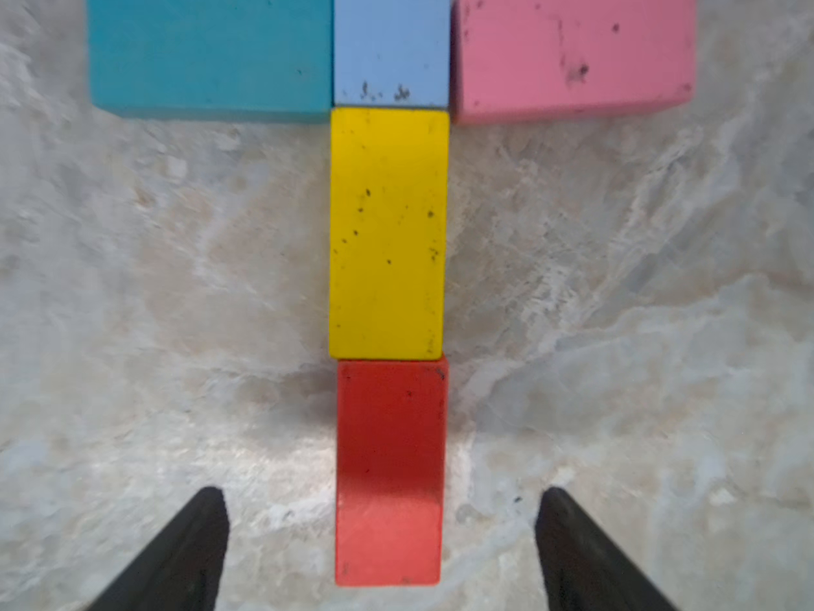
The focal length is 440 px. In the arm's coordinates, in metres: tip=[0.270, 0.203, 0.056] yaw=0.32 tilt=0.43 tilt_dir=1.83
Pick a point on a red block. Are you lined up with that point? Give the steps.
Red block: at (389, 395)
Where the gripper would land: (387, 463)
Offset right in the picture ≈ 0.001 m
Offset up in the picture ≈ 0.018 m
Picture right, in the arm's axes = (cos(yaw), sin(yaw)) = (cos(0.32), sin(0.32)) = (0.949, 0.315)
Picture up, in the arm's axes = (-sin(yaw), cos(yaw)) = (-0.315, 0.949)
Move = offset right × picture right + offset up × picture up = 0.001 × (0.949, 0.315) + 0.018 × (-0.315, 0.949) = (-0.005, 0.017) m
Target = tip + move = (0.270, 0.203) + (-0.005, 0.017) = (0.265, 0.220) m
Length of the move = √((-0.005)² + 0.017²) = 0.018 m
Lined up (within 0.02 m)? 0.018 < 0.02, so yes
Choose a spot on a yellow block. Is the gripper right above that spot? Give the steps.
Yellow block: at (389, 146)
Where the gripper would land: (387, 463)
Offset right in the picture ≈ 0.000 m
Offset up in the picture ≈ 0.078 m
Picture right, in the arm's axes = (cos(yaw), sin(yaw)) = (cos(0.32), sin(0.32)) = (0.949, 0.315)
Picture up, in the arm's axes = (-sin(yaw), cos(yaw)) = (-0.315, 0.949)
Move = offset right × picture right + offset up × picture up = 0.000 × (0.949, 0.315) + 0.078 × (-0.315, 0.949) = (-0.025, 0.074) m
Target = tip + move = (0.270, 0.203) + (-0.025, 0.074) = (0.245, 0.277) m
Length of the move = √((-0.025)² + 0.074²) = 0.078 m
Lined up (within 0.02 m)? 0.078 ≥ 0.02, so no
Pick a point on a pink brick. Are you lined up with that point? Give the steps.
Pink brick: at (575, 48)
Where the gripper would land: (387, 463)
Offset right in the picture ≈ 0.047 m
Offset up in the picture ≈ 0.101 m
Picture right, in the arm's axes = (cos(yaw), sin(yaw)) = (cos(0.32), sin(0.32)) = (0.949, 0.315)
Picture up, in the arm's axes = (-sin(yaw), cos(yaw)) = (-0.315, 0.949)
Move = offset right × picture right + offset up × picture up = 0.047 × (0.949, 0.315) + 0.101 × (-0.315, 0.949) = (0.013, 0.111) m
Target = tip + move = (0.270, 0.203) + (0.013, 0.111) = (0.283, 0.314) m
Length of the move = √(0.013² + 0.111²) = 0.112 m
Lined up (within 0.02 m)? 0.112 ≥ 0.02, so no
